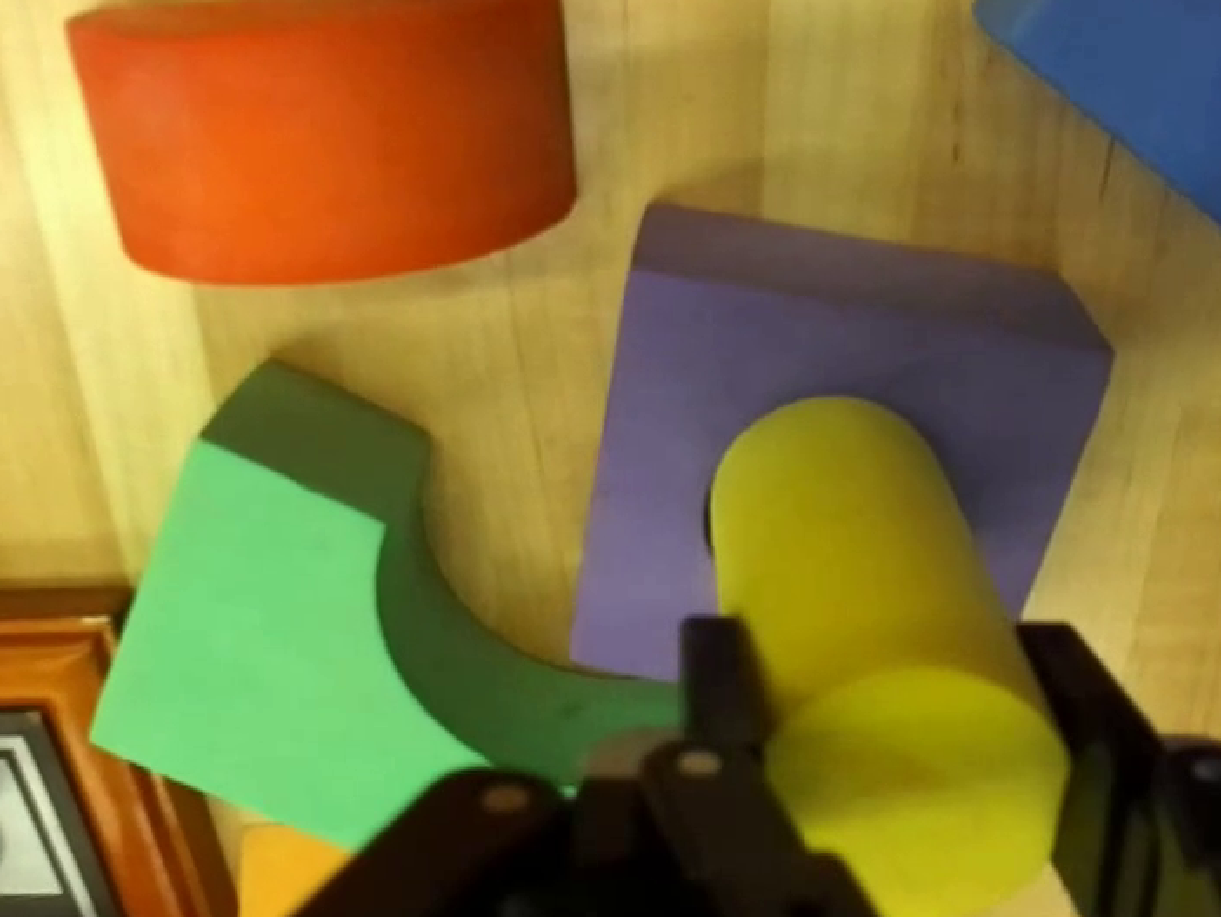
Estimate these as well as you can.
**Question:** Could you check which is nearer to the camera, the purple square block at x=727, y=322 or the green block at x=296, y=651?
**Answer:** the purple square block

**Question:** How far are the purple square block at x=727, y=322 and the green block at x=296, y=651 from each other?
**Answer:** ~10.0 cm

